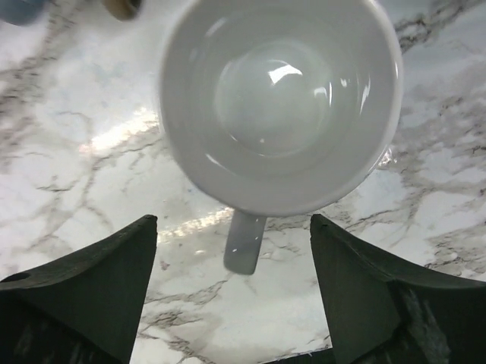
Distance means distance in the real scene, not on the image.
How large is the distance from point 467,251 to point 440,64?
12.7cm

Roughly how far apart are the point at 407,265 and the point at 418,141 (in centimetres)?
13.1

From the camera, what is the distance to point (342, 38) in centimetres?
11.4

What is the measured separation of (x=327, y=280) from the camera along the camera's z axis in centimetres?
12.2

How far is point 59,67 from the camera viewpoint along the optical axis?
0.196 meters

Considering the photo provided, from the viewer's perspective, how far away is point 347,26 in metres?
0.106

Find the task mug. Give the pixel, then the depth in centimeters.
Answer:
(281, 106), 18.9 centimeters

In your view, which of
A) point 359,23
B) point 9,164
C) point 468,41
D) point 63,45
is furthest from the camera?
point 9,164

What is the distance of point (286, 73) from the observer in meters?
0.184

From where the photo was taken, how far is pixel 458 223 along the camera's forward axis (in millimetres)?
198

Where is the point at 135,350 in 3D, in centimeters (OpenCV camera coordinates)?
(-9.4, 14.3, 25.3)

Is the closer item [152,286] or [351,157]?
[351,157]

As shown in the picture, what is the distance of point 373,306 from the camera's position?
0.257 feet

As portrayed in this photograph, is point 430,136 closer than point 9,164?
Yes

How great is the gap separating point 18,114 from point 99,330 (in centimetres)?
18.9

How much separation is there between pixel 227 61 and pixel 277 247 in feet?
0.427

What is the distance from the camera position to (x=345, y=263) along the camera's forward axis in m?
0.100

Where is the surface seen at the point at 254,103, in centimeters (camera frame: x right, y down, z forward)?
(0.6, -5.1, 19.0)
